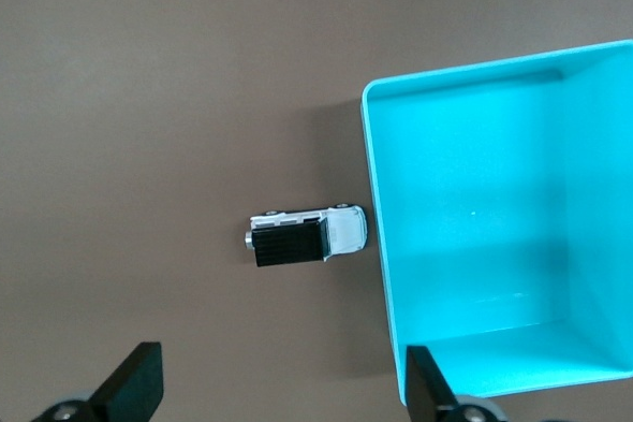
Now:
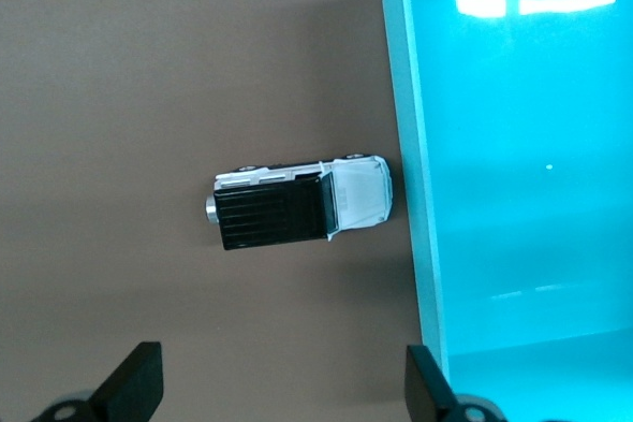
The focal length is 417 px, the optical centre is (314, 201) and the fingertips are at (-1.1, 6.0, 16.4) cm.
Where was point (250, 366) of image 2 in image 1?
[267, 349]
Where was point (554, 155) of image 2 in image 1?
[476, 205]
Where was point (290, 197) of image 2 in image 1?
[300, 234]
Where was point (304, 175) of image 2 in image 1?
[309, 219]
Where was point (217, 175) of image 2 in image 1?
[251, 217]
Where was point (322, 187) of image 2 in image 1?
[320, 227]
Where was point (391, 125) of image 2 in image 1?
[366, 185]
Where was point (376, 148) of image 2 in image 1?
[356, 200]
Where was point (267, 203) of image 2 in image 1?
[286, 237]
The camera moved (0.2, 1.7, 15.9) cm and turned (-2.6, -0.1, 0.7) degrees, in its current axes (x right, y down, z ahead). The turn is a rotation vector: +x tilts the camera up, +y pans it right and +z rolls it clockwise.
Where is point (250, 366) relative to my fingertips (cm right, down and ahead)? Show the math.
In image 1: (267, 349)
Lens distortion: small
Corrected for the turn = (267, 349) rotated by (2.6, 0.1, -0.7) degrees = (270, 329)
Disparity in y = 329 - 366 = -37 px
Pixels from centre = 329 - 201 = 128 px
Depth = (focal length * move down - pixels from centre * move ahead) / disparity = (417 * 1.7 - 128 * 15.9) / (-37) = (708.9 - 2035.2) / (-37) = -1326.3 / (-37) = 35.8 cm
Right of the camera = (x - centre x) * depth / focal length = (250 - 314) * 35.8 / 417 = -5.5 cm
Down from the camera = (y - centre y) * depth / focal length = (366 - 201) * 35.8 / 417 = 14.2 cm
Offset = (right, down, depth) - fingertips = (-5.5, 14.2, 35.8) - (-1.1, 6.0, 16.4) = (-4.4, 8.2, 19.4) cm
Between the fingers? no
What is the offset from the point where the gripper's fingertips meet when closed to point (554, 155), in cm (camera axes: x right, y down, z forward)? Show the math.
In image 1: (476, 205)
Lens distortion: small
Corrected for the turn = (476, 205) rotated by (2.6, 0.1, -0.7) degrees = (477, 184)
Disparity in x = 477 - 554 = -77 px
Pixels from centre = 477 - 314 = 163 px
Depth = (focal length * move right - pixels from centre * move ahead) / disparity = (417 * 0.2 - 163 * 15.9) / (-77) = (83.4 - 2591.7) / (-77) = -2508.3 / (-77) = 32.6 cm
Right of the camera ≈ 18.9 cm
Down from the camera ≈ -3.7 cm
Offset = (right, down, depth) - fingertips = (18.9, -3.7, 32.6) - (-1.1, 6.0, 16.4) = (20.0, -9.7, 16.2) cm
Between the fingers? no
